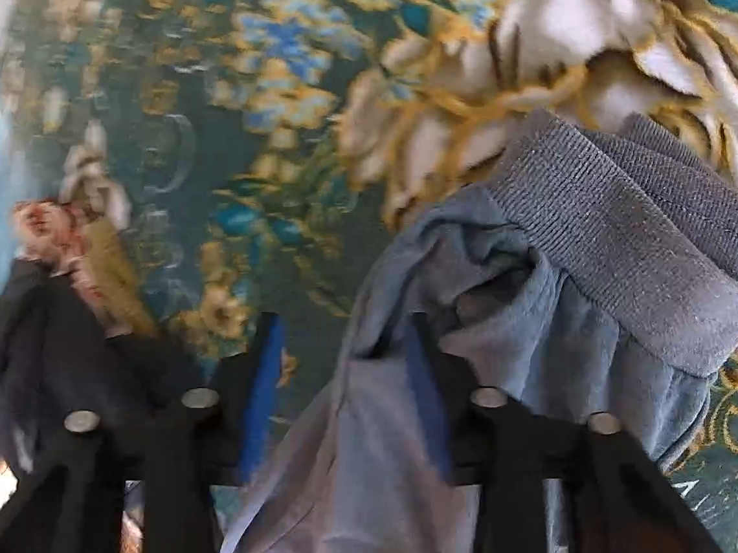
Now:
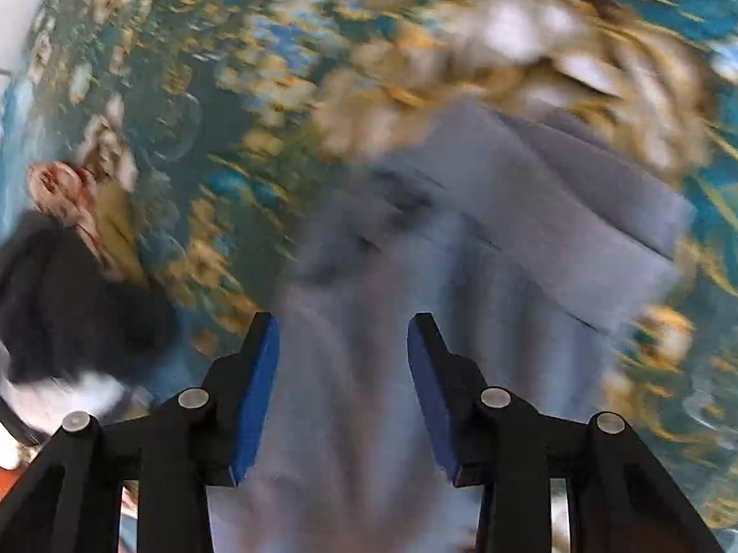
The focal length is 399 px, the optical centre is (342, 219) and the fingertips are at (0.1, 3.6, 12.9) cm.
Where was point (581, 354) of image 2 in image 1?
[680, 404]
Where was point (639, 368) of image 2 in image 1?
[720, 393]
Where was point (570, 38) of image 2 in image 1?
[642, 26]
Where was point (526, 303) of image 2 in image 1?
[624, 357]
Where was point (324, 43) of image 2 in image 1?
[335, 41]
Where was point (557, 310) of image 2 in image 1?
[659, 364]
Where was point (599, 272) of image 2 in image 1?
[707, 320]
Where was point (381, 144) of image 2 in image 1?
[426, 165]
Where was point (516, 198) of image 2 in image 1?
[618, 239]
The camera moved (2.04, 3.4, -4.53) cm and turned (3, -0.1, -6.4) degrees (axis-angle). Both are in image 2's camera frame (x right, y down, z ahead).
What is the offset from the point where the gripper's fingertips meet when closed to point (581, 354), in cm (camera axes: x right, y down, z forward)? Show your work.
Match in image 1: (680, 404)
Lens distortion: too large to triangulate
Depth by eye ≈ 14.9 cm
Right of the camera ≈ 10.8 cm
Down from the camera ≈ 6.1 cm
From the fingertips = (right, down, depth) − fingertips = (10.8, 6.1, 14.9) − (0.1, 3.6, 12.9) = (10.7, 2.5, 2.0) cm
Between the fingers? no
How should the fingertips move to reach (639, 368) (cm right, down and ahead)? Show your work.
Match in image 1: (720, 393)
Lens distortion: too large to triangulate
Depth by eye ≈ 15.4 cm
Right of the camera ≈ 15.5 cm
Down from the camera ≈ 7.8 cm
From the fingertips = (right, down, depth) − fingertips = (15.5, 7.8, 15.4) − (0.1, 3.6, 12.9) = (15.4, 4.2, 2.5) cm
Between the fingers? no
